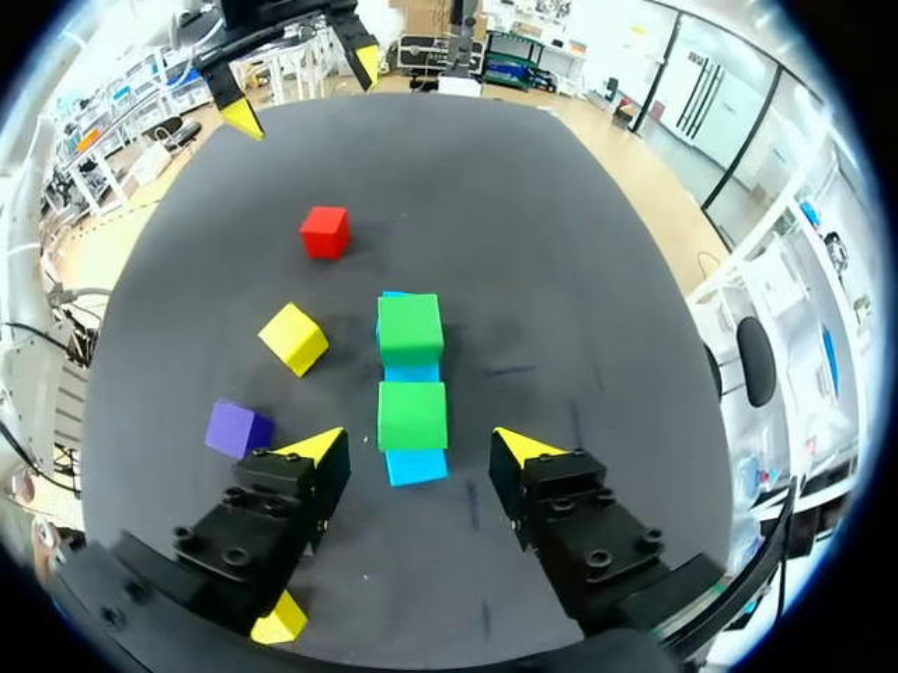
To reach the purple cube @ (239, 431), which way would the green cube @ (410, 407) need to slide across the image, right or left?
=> Left
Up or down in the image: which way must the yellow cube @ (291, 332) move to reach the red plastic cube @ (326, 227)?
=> Up
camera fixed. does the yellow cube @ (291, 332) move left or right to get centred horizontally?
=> Right
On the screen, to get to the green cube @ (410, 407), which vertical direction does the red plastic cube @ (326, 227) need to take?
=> Down
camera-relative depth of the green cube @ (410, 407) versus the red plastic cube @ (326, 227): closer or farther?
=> Closer
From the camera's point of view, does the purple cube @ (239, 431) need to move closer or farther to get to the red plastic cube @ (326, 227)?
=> Farther
